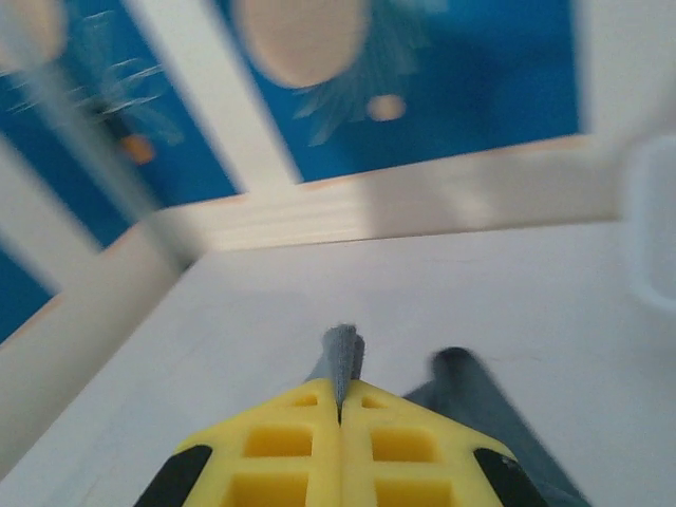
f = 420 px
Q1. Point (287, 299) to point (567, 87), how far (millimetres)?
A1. 475 millimetres.

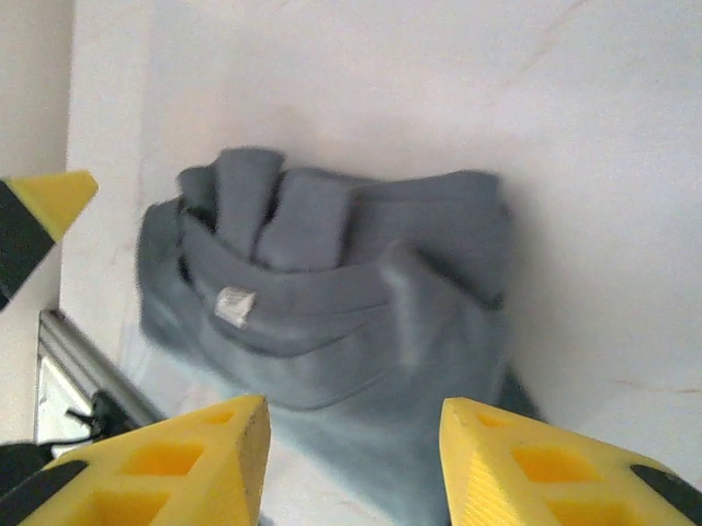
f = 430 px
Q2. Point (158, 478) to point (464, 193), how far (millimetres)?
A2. 165 millimetres.

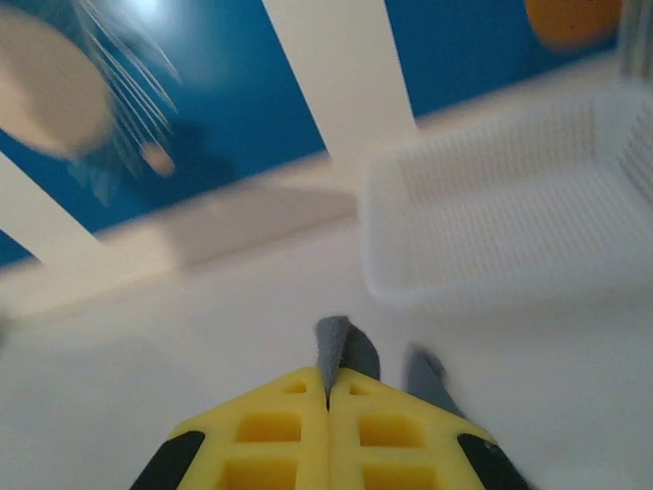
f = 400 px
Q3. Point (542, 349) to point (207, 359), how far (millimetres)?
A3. 416 millimetres.

